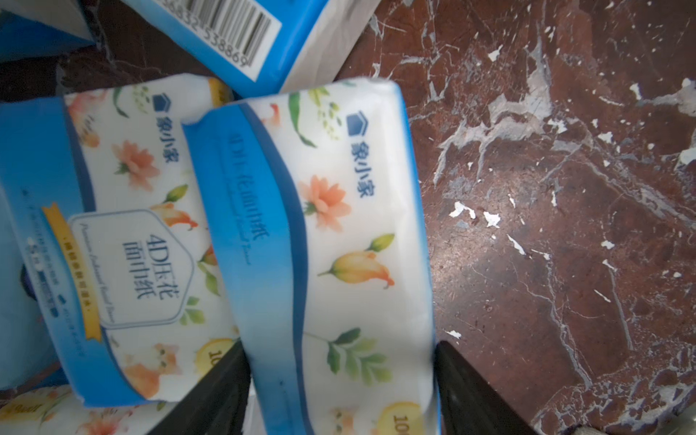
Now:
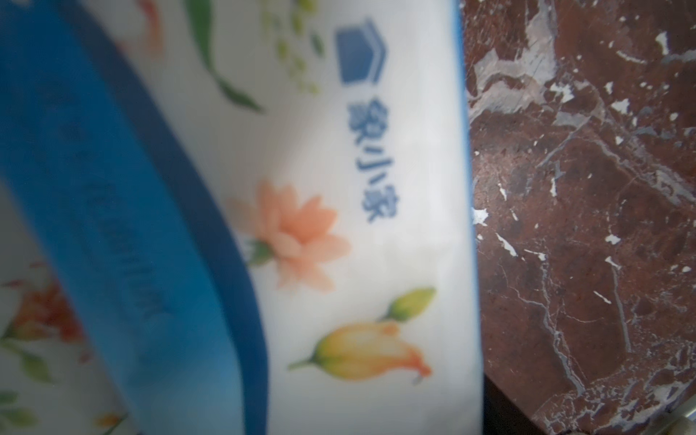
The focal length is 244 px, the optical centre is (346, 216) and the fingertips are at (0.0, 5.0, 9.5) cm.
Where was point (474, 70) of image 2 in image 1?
[488, 108]
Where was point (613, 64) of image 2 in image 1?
[597, 106]
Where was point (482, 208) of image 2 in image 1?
[495, 213]
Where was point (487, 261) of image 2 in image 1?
[499, 258]
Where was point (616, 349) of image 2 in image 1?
[618, 346]
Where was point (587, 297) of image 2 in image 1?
[588, 295]
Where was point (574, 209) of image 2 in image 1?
[572, 217]
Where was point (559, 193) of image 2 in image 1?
[559, 203]
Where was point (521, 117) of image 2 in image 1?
[525, 144]
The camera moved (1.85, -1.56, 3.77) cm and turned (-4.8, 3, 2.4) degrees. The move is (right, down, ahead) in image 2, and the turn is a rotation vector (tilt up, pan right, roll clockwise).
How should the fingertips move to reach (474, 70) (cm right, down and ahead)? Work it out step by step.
Match in image 1: (488, 108)
Lens distortion: small, but non-square pixels can throw off triangulation
Depth by eye ≈ 11.3 cm
Right of the camera ≈ 5.9 cm
Down from the camera ≈ -6.3 cm
From the fingertips = (right, down, depth) - fingertips = (5.9, -6.3, 11.3) - (0.0, 5.0, 9.5) = (5.9, -11.3, 1.8) cm
Would the fingertips close on that exact spot? no
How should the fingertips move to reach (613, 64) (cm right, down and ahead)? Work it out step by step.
Match in image 1: (597, 106)
Lens distortion: small
With the camera's turn undone = (597, 106) rotated by (4.8, -3, -2.4) degrees = (577, 77)
Parallax in x = 577 - 613 = -36 px
Pixels from centre = 577 - 346 = 231 px
Depth = (focal length × move right - pixels from centre × move ahead) / parallax = (244 × 1.85 - 231 × 3.77) / (-36) = (451.4 - 870.87) / (-36) = -419.47 / (-36) = 11.7 cm
Right of the camera ≈ 12.8 cm
Down from the camera ≈ -6.9 cm
From the fingertips = (right, down, depth) - fingertips = (12.8, -6.9, 11.7) - (0.0, 5.0, 9.5) = (12.8, -11.9, 2.2) cm
Would the fingertips close on that exact spot? no
